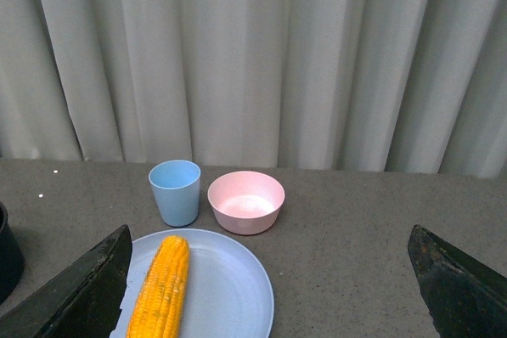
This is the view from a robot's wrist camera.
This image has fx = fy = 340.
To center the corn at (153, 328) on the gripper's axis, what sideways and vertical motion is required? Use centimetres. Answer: 8.9 cm left, then 23.9 cm down
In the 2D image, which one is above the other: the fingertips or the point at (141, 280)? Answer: the fingertips
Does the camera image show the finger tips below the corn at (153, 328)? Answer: no
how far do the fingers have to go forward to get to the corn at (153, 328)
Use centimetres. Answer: 12.5 cm
